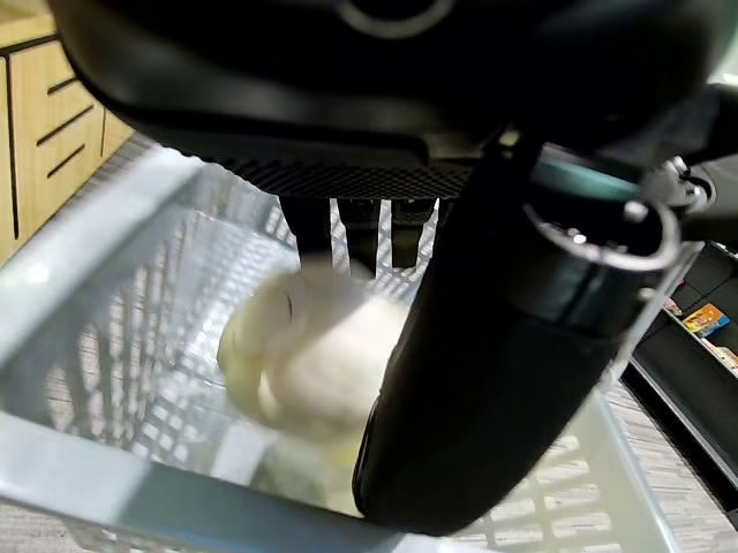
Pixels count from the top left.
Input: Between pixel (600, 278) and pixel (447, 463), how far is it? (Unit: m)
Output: Around 0.048 metres.
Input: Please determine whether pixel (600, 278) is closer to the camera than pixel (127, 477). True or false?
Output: True.
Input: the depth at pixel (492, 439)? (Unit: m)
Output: Around 0.067 metres.
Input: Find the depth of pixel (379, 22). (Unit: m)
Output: Around 0.045 metres.
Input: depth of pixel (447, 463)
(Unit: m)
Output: Around 0.073 metres.
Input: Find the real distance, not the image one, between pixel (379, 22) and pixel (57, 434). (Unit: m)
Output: Around 0.112 metres.
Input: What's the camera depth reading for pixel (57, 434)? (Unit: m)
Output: Around 0.084 metres.
